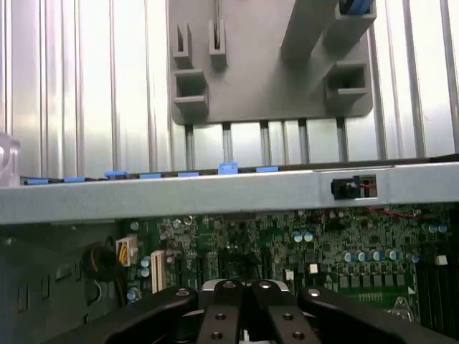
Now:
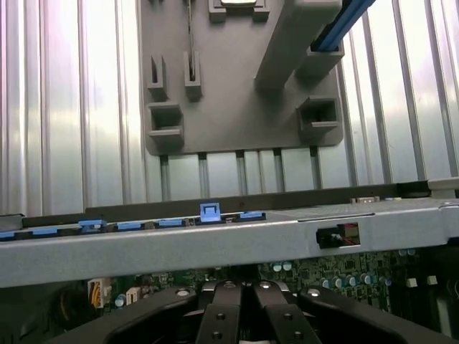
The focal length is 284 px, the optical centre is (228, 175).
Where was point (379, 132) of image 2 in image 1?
[413, 104]
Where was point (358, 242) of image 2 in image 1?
[376, 194]
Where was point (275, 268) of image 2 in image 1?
[296, 238]
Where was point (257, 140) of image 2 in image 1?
[281, 110]
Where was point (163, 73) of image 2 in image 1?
[189, 42]
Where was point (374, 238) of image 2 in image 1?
[392, 190]
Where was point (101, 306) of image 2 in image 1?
[128, 264]
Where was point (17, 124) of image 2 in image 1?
[54, 95]
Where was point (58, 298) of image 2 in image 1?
[89, 252]
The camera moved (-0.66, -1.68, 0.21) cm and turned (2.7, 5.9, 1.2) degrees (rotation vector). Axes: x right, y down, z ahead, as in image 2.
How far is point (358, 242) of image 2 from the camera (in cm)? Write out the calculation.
Match in image 1: (376, 194)
Lens distortion: small
Corrected for the turn = (376, 194) rotated by (-2.7, -5.9, -1.2) degrees = (342, 204)
Disparity in y = 204 − 242 = -38 px
Pixels from centre = 204 − 175 = 29 px
Depth = (focal length × move down − pixels from centre × move ahead) / disparity = (284 × (-1.68) − 29 × 0.21) / (-38) = (-477.12 − 6.09) / (-38) = -483.21 / (-38) = 12.7 cm
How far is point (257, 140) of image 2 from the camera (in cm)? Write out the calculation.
Match in image 1: (281, 110)
Lens distortion: small
Corrected for the turn = (281, 110) rotated by (-2.7, -5.9, -1.2) degrees = (250, 124)
Disparity in y = 124 − 140 = -16 px
Pixels from centre = 124 − 175 = -51 px
Depth = (focal length × move down − pixels from centre × move ahead) / disparity = (284 × (-1.68) − (-51) × 0.21) / (-16) = (-477.12 − (-10.71)) / (-16) = -466.41 / (-16) = 29.2 cm
